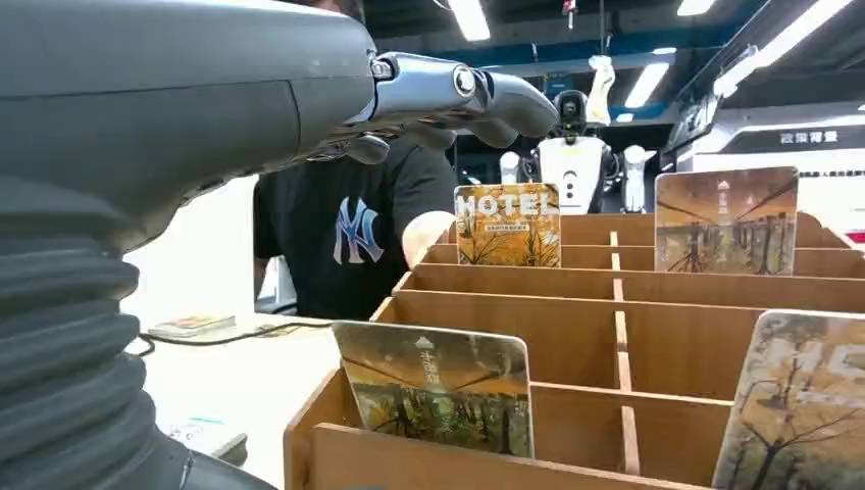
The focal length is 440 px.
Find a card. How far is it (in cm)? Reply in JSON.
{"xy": [509, 218], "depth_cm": 20.8}
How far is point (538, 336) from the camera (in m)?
0.172
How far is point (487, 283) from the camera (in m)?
0.199
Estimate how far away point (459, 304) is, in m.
0.179
